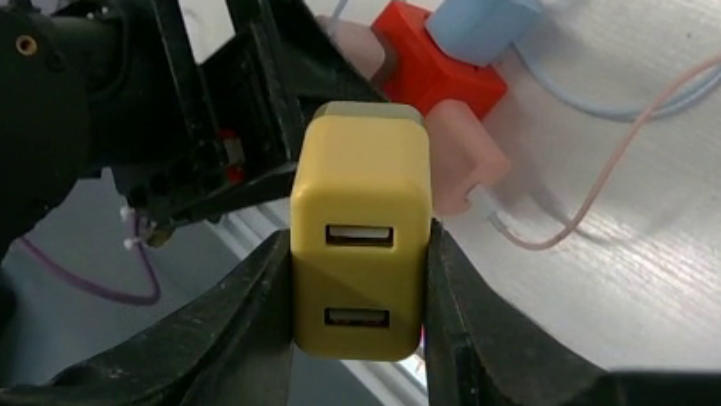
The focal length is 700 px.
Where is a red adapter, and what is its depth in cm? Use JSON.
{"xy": [427, 77], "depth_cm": 33.9}
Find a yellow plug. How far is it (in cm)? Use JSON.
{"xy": [360, 195], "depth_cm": 12.7}
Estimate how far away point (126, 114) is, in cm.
24.0
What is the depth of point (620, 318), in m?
0.327
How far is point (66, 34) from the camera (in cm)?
22.9
